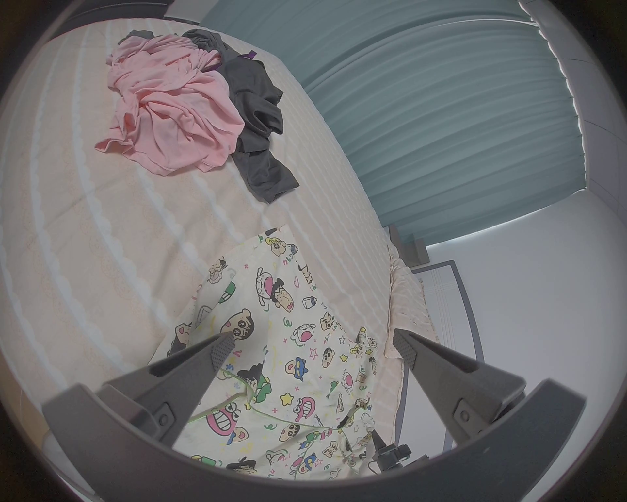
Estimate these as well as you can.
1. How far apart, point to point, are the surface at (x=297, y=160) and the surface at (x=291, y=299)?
They're about 40.7 cm apart.
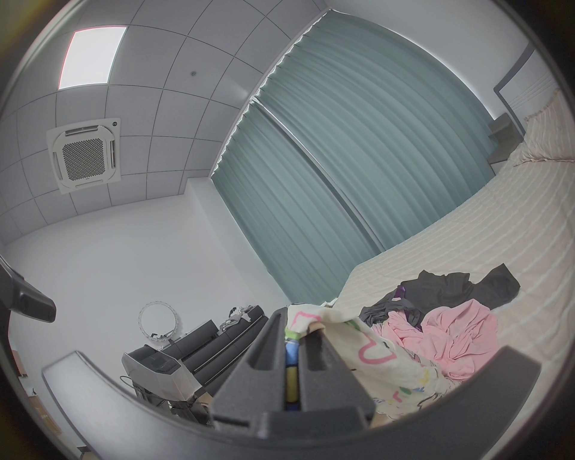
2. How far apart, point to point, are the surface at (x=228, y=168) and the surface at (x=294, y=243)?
They're about 161.1 cm apart.
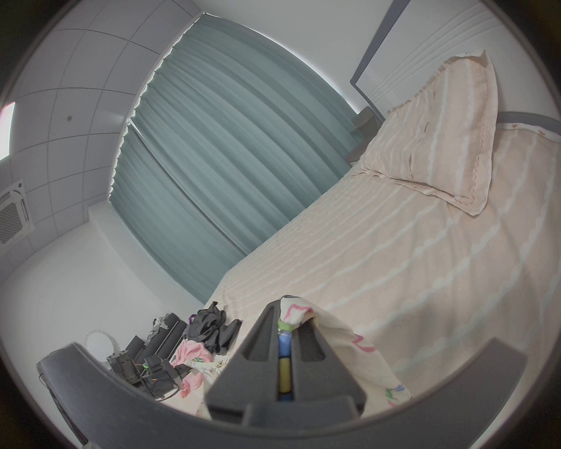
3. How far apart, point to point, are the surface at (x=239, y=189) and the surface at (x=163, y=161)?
They're about 103.1 cm apart.
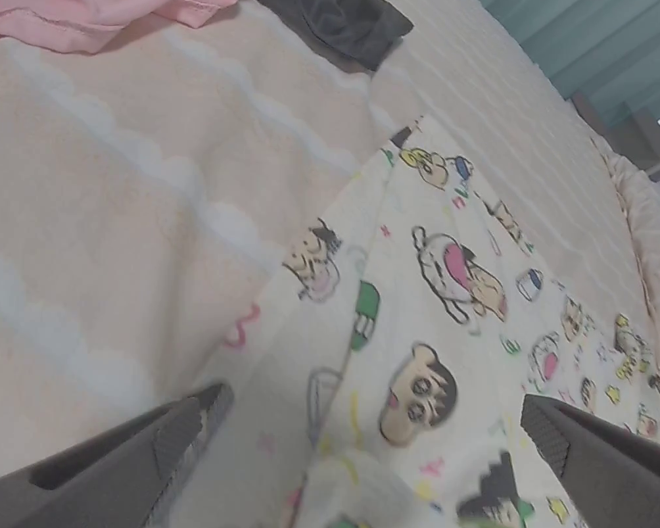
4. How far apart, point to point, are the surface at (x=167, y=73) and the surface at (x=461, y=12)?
They're about 67.5 cm apart.
